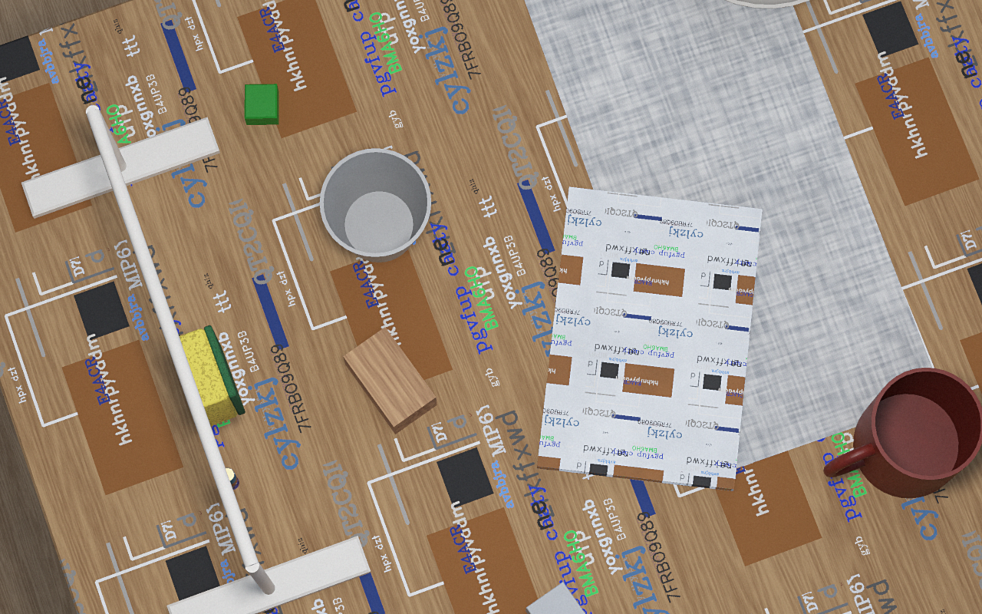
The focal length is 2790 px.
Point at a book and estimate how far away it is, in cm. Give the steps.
Location: (650, 339)
Edge pixels: (635, 479), (667, 198)
Size in the image = sqrt((667 - 635)^2 + (479 - 198)^2) = 283 px
Physical size ≈ 23.1 cm
Distance from the camera = focal length * physical size / size in the image = 2790 * 23.1 / 283 = 227.7 cm
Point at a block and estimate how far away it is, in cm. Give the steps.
Location: (261, 104)
Edge pixels: (261, 84), (261, 124)
Size in the image = 124 - 84 = 40 px
Physical size ≈ 3.3 cm
Distance from the camera = focal length * physical size / size in the image = 2790 * 3.3 / 40 = 230.2 cm
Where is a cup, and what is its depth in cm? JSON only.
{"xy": [375, 203], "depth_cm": 227.1}
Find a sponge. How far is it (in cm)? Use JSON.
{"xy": [212, 375], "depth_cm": 208.0}
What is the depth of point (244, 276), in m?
2.263
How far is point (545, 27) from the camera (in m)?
2.306
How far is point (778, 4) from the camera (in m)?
2.261
